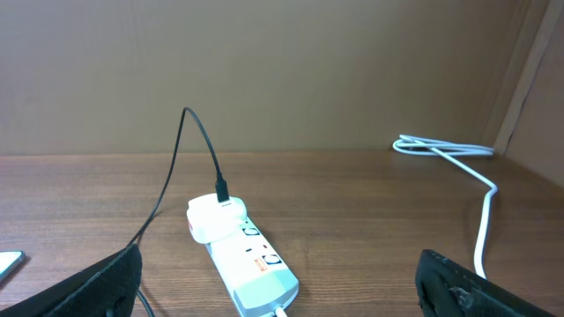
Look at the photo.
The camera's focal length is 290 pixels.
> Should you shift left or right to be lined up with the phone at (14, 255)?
left
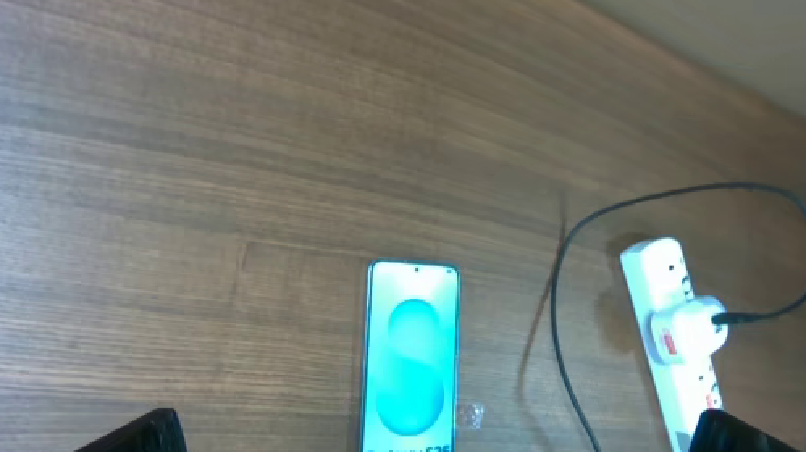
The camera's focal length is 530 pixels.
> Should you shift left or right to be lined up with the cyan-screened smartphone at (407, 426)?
left
